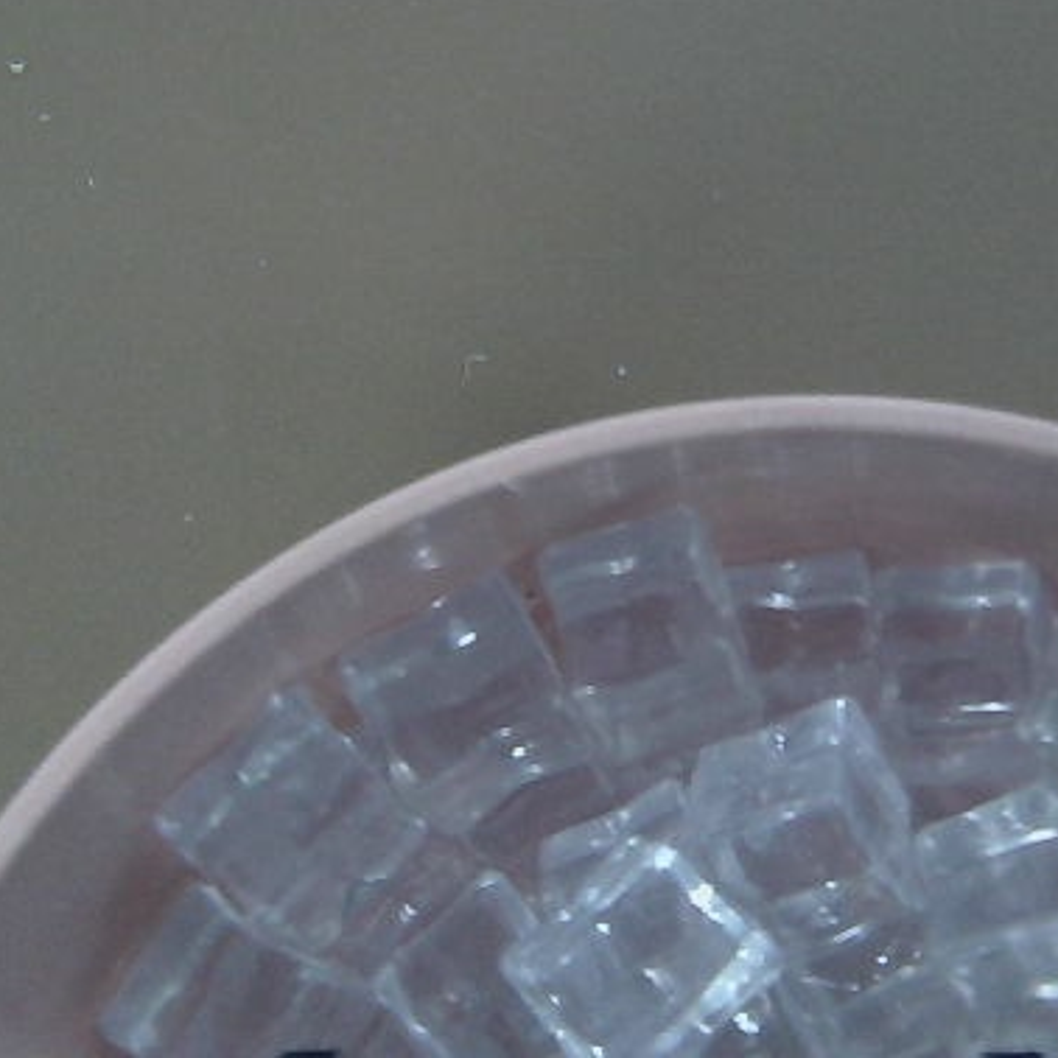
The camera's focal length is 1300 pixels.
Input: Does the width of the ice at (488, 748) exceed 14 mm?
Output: Yes
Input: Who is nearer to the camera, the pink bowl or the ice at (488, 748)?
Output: The pink bowl is closer.
